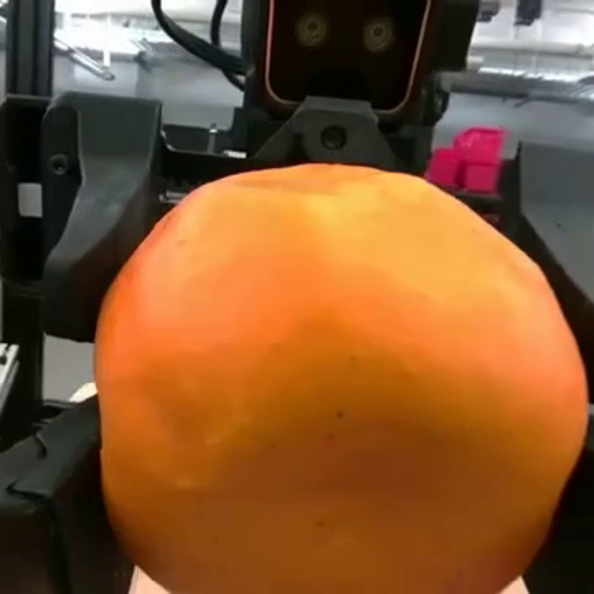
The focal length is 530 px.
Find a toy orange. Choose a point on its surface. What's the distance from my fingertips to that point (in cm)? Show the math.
Where the fingertips would meet: at (315, 387), depth ~ 10.9 cm
Toy orange: at (344, 390), depth ~ 6.0 cm
Ahead = object depth - fingertip depth = 6.0 - 10.9 = -4.9 cm
Right of the fingertips ~ -0.2 cm
Down from the fingertips ~ -0.8 cm
Total distance = sqrt(ahead**2 + right**2 + down**2) = sqrt((-4.9)**2 + (-0.2)**2 + (-0.8)**2) = 5.0 cm
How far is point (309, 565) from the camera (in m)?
0.065
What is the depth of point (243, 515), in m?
0.063
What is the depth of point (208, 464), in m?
0.062
